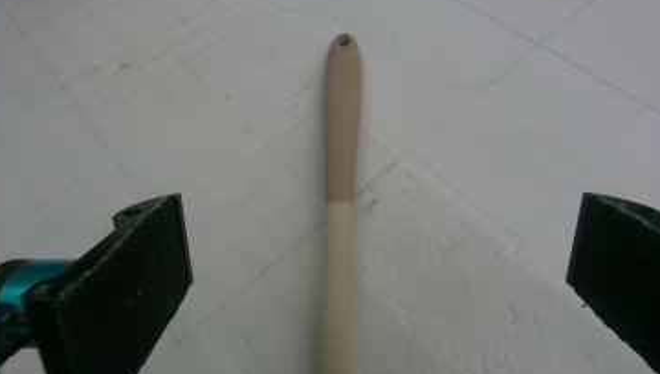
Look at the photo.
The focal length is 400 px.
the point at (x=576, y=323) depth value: 17.6 centimetres
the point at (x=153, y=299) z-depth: 7.9 centimetres
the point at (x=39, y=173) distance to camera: 23.7 centimetres
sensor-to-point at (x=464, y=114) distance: 23.9 centimetres
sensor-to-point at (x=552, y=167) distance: 21.7 centimetres
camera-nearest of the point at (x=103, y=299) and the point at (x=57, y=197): The point at (x=103, y=299)
